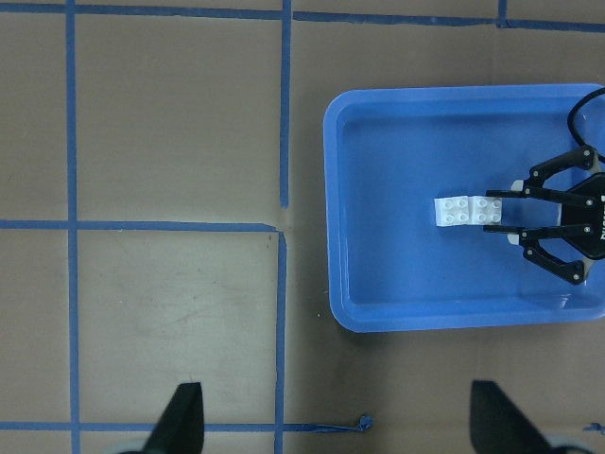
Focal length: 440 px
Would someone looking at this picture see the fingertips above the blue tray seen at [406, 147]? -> no
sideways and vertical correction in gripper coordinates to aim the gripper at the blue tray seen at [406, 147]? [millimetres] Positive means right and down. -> [103, -112]
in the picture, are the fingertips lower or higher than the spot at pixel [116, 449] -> higher
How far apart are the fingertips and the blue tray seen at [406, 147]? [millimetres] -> 394
